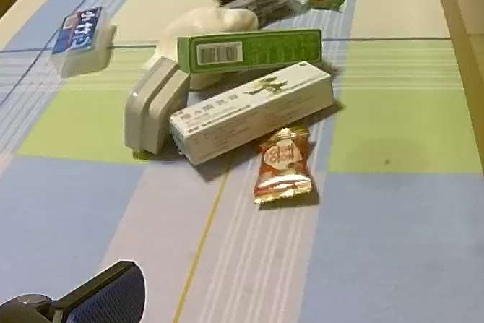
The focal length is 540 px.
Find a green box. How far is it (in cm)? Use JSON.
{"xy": [251, 53], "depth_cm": 43.5}
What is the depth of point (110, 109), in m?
0.485
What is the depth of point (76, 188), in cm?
41.0
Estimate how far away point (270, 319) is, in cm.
31.2
